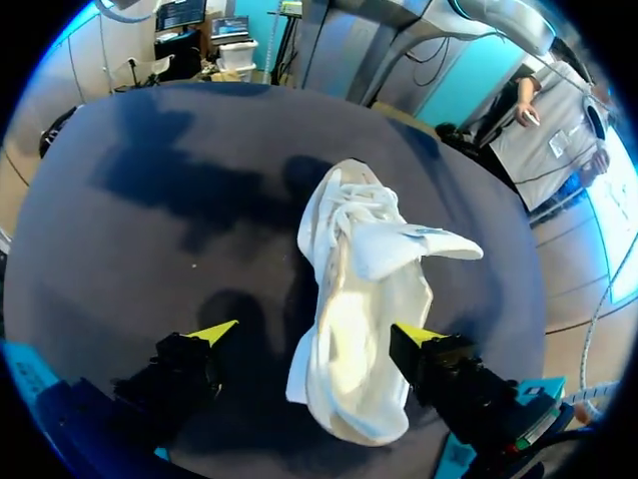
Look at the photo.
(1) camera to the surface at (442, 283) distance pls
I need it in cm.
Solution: 28.0 cm
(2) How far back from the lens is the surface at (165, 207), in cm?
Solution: 21.5 cm
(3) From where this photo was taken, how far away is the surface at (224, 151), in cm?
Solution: 26.7 cm
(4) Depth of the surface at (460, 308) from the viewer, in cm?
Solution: 27.3 cm
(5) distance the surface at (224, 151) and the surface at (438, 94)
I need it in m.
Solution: 2.544 m
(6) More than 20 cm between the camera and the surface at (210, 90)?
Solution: Yes
